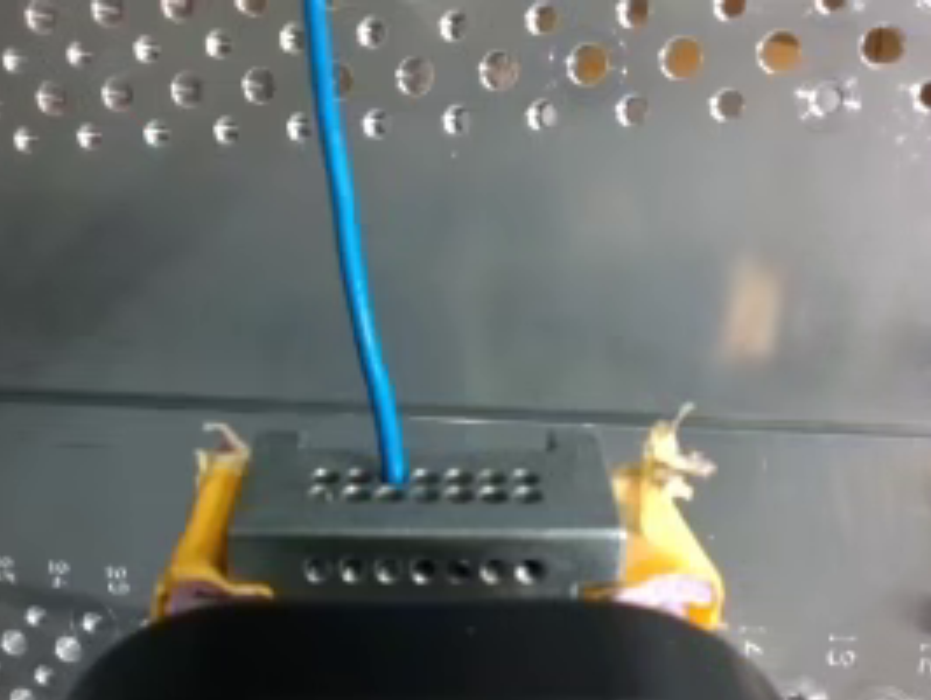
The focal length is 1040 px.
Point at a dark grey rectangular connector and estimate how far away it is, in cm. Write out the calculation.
Pixel: (498, 526)
Endpoints: (236, 514), (614, 514)
Size in the image = 614 - 236 = 378 px
Actual size ~ 4.1 cm
Depth = focal length * actual size / size in the image = 1040 * 4.1 / 378 = 11.3 cm
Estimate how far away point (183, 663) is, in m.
0.08
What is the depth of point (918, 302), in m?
0.22
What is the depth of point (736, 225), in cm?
23.1
